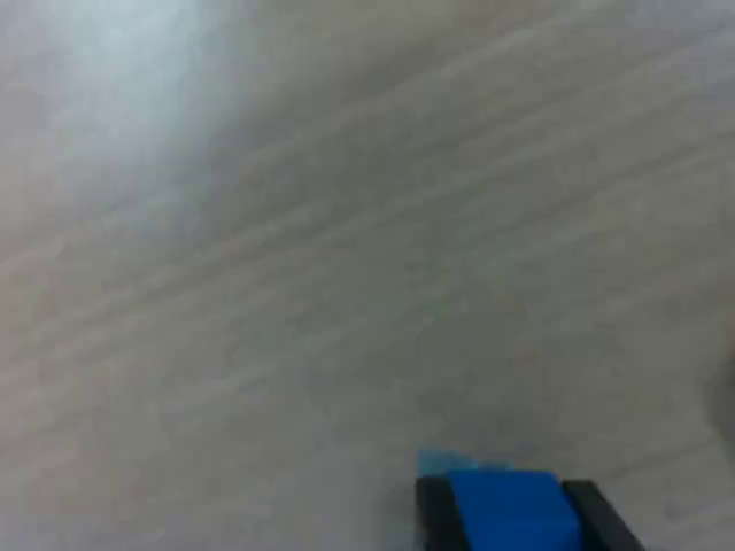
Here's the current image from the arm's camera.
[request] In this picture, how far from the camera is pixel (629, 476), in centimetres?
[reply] Pixel (629, 476) is at a depth of 16.9 centimetres.
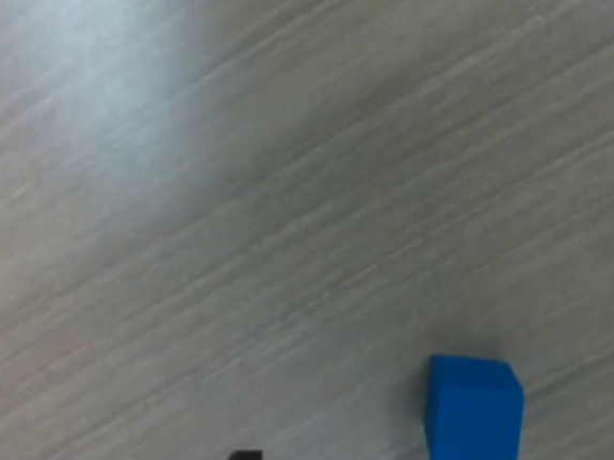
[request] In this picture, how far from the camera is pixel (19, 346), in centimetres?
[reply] Pixel (19, 346) is at a depth of 22.4 centimetres.
